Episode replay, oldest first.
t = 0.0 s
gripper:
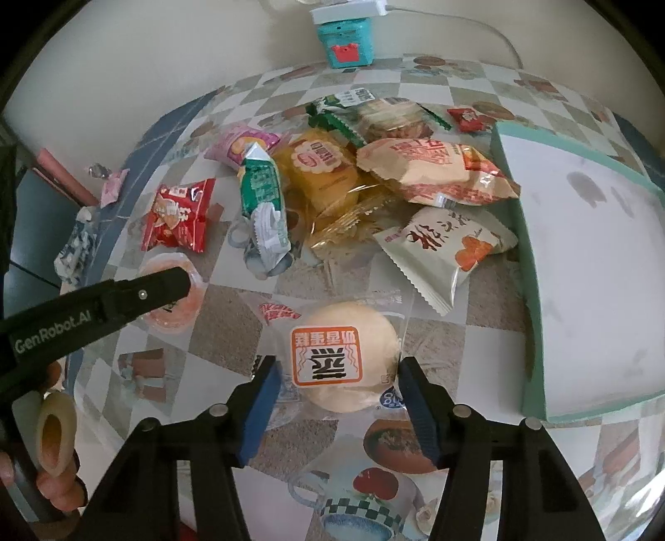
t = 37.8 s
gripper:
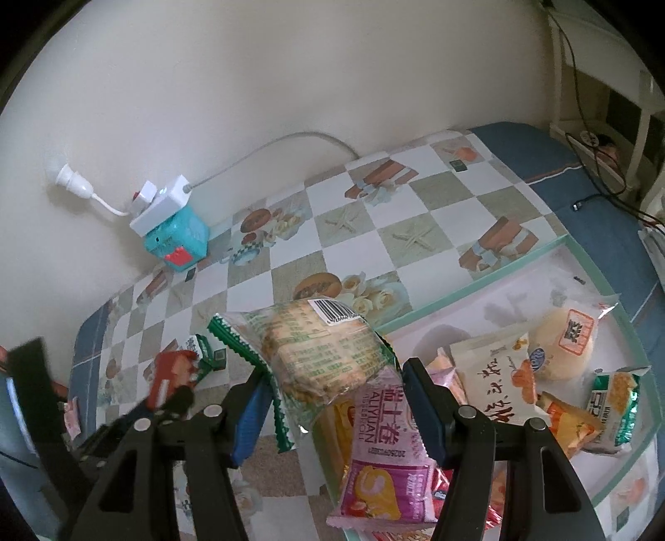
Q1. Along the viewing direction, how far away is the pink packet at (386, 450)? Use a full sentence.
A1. The picture puts the pink packet at (386, 450) at a depth of 110 millimetres.

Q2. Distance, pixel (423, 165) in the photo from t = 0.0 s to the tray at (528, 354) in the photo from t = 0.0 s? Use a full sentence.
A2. A string stretched from pixel (423, 165) in the photo from t = 0.0 s to the tray at (528, 354) in the photo from t = 0.0 s would measure 129 millimetres.

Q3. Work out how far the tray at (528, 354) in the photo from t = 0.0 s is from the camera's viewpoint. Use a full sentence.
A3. In camera coordinates, the tray at (528, 354) in the photo from t = 0.0 s has a depth of 124 millimetres.

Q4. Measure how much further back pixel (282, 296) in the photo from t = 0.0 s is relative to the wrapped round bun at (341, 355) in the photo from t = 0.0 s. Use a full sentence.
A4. Pixel (282, 296) in the photo from t = 0.0 s sits deeper in the scene than the wrapped round bun at (341, 355) in the photo from t = 0.0 s, by 73 millimetres.

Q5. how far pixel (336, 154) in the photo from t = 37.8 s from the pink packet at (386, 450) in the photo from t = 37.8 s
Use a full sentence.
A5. The vector from pixel (336, 154) in the photo from t = 37.8 s to the pink packet at (386, 450) in the photo from t = 37.8 s has a length of 377 millimetres.

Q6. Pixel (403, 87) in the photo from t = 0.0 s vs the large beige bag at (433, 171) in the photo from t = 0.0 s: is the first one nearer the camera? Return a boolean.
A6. False

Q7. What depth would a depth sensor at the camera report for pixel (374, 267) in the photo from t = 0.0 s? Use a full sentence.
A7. Looking through the camera, pixel (374, 267) in the photo from t = 0.0 s is about 167 millimetres away.

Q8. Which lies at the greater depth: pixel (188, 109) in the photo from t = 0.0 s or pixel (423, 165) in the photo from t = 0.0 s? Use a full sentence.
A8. Of pixel (188, 109) in the photo from t = 0.0 s and pixel (423, 165) in the photo from t = 0.0 s, the camera is farther from pixel (188, 109) in the photo from t = 0.0 s.

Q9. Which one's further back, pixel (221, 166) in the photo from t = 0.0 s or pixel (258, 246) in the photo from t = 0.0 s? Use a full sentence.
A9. Of pixel (221, 166) in the photo from t = 0.0 s and pixel (258, 246) in the photo from t = 0.0 s, the camera is farther from pixel (221, 166) in the photo from t = 0.0 s.

